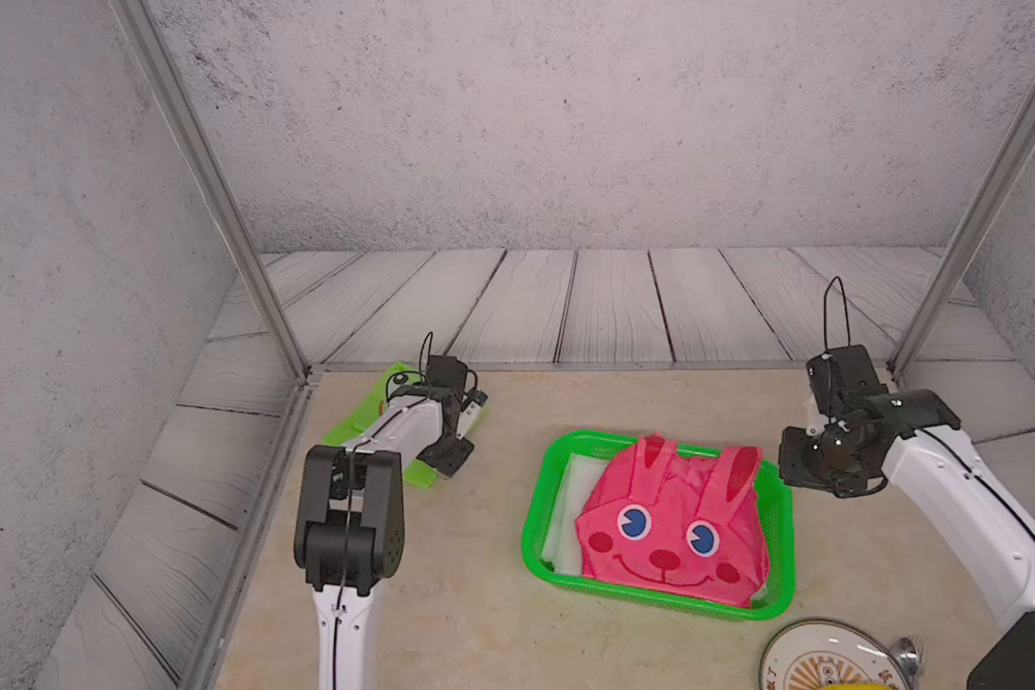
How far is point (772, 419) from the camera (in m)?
1.160
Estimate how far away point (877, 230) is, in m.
1.055
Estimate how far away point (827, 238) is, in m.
1.066
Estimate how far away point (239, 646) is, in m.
0.896
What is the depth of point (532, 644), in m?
0.887
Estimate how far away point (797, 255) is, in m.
1.093
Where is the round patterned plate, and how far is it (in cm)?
(807, 656), 86.3 cm
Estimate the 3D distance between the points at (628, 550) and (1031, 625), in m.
0.506
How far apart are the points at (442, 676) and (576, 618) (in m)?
0.200
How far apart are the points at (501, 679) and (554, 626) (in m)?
0.101
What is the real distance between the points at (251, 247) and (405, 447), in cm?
57.6
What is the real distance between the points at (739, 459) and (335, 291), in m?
0.758
